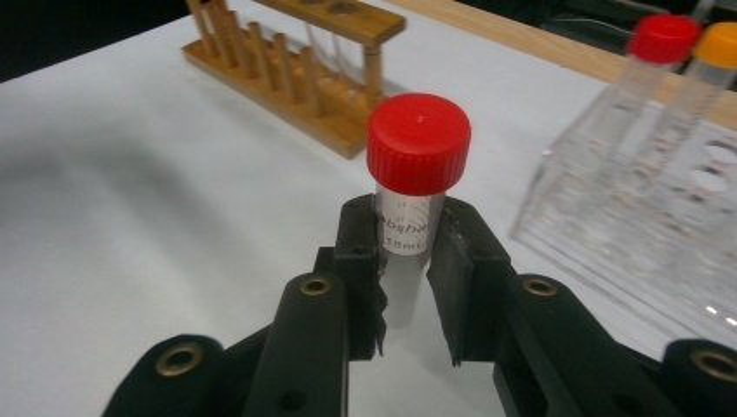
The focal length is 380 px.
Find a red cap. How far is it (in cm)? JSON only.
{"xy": [418, 124], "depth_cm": 7.7}
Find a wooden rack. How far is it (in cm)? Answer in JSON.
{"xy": [325, 103], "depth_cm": 31.5}
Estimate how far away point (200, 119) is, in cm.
33.5
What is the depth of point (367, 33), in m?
0.244
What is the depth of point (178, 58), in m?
0.405
